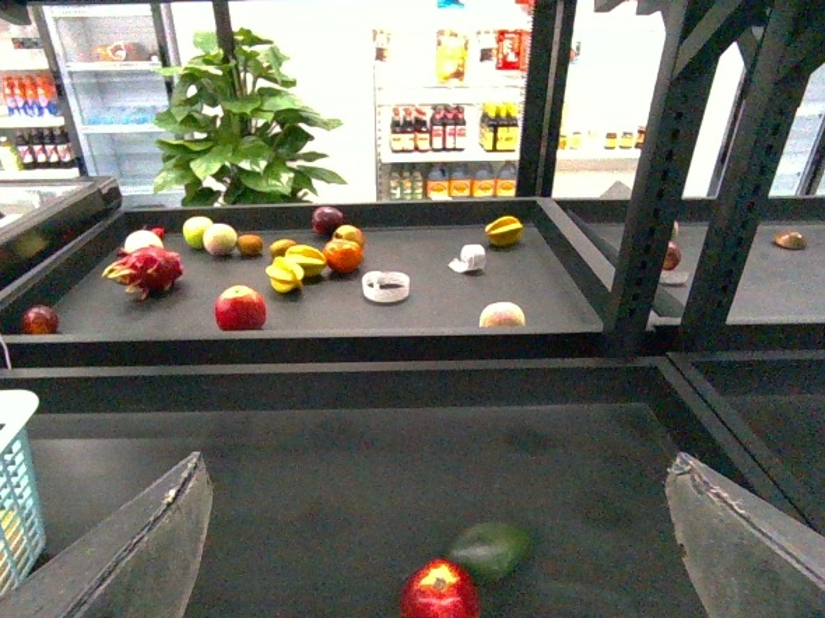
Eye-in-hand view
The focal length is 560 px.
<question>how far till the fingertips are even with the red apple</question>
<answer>23.2 centimeters</answer>
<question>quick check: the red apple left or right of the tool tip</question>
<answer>Right</answer>
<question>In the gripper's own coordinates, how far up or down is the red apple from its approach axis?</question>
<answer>38.0 centimeters down</answer>
